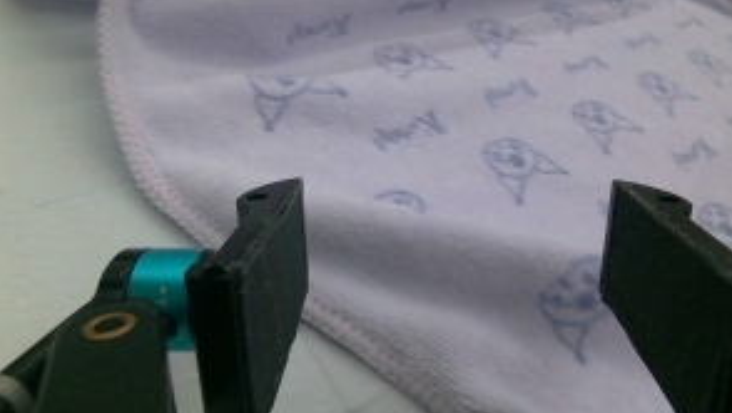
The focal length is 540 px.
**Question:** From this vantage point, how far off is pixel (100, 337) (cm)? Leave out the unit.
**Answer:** 6.5

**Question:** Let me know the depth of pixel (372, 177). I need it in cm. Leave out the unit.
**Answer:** 16.4

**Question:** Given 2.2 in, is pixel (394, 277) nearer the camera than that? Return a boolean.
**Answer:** False

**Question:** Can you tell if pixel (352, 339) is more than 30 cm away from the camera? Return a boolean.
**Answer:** False

